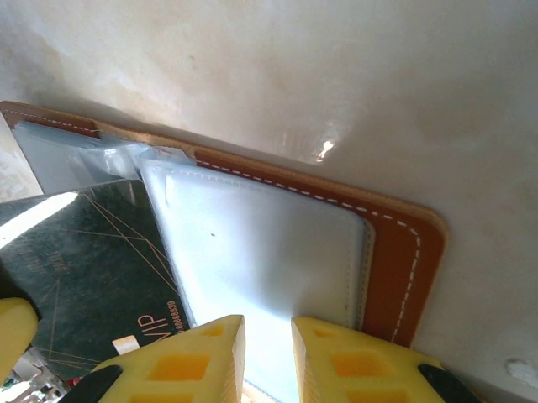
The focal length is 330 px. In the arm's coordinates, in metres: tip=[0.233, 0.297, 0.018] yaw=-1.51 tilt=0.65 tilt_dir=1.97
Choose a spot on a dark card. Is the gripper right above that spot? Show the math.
Dark card: pixel (75, 260)
Where the gripper would land: (276, 323)
Error right in the image ~ -0.060 m
Error up in the image ~ 0.010 m
Image right, in the arm's axes = (cos(yaw), sin(yaw)) = (cos(-1.51), sin(-1.51)) = (0.061, -0.998)
Image up, in the arm's axes = (-sin(yaw), cos(yaw)) = (0.998, 0.061)
Move = error right * image right + error up * image up = -0.060 * (0.061, -0.998) + 0.010 * (0.998, 0.061) = (0.006, 0.060) m
Target = tip + move = (0.233, 0.297) + (0.006, 0.060) = (0.239, 0.357) m
Length of the move = sqrt(0.006**2 + 0.060**2) = 0.060 m
Lined up (within 0.02 m)? 0.060 >= 0.02, so no
